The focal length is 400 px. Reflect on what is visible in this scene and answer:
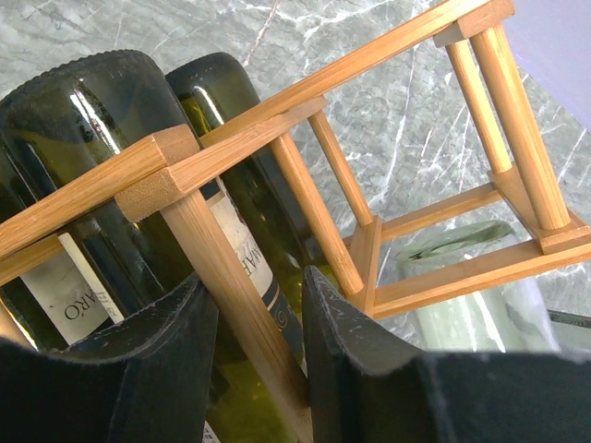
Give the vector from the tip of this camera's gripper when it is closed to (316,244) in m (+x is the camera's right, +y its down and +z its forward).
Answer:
(0.024, -0.006, 0.078)

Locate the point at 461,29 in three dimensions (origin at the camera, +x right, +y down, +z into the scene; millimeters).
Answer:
(66, -77, 162)

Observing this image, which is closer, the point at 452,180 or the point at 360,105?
the point at 360,105

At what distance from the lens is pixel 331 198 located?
16.05 inches

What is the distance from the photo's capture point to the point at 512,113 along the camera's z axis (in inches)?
6.93

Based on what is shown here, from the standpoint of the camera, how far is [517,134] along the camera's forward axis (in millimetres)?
179

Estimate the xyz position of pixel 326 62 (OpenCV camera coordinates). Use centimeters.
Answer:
(3.1, -16.2, 40.7)

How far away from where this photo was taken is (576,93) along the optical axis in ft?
1.842

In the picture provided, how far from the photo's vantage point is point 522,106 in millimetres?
175

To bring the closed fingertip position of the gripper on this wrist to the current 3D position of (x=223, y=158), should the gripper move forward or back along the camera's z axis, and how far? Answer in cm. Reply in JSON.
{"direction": "back", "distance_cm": 2.2}

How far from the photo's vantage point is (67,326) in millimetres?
168

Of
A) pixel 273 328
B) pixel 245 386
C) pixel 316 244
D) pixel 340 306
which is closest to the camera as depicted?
pixel 340 306

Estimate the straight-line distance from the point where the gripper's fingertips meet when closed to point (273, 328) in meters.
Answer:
0.026

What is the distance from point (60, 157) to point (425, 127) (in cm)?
41.4

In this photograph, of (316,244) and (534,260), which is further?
(316,244)

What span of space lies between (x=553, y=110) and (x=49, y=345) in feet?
2.184

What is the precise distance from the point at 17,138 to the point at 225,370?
11.5 centimetres

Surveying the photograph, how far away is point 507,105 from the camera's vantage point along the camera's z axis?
17.6cm

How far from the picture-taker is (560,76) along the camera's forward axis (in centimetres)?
54.4

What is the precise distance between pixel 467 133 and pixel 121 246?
1.524ft

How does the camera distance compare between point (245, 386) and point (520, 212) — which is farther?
point (520, 212)

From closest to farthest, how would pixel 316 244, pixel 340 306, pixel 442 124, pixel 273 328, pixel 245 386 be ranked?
pixel 340 306 → pixel 273 328 → pixel 245 386 → pixel 316 244 → pixel 442 124

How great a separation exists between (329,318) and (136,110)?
4.19 inches

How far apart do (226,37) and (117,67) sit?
240 millimetres

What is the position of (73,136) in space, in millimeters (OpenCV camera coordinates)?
(-78, -30, 135)

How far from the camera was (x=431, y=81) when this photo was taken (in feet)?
1.553

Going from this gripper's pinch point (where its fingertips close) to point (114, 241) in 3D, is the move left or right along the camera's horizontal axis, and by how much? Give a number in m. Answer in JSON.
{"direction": "left", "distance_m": 0.056}
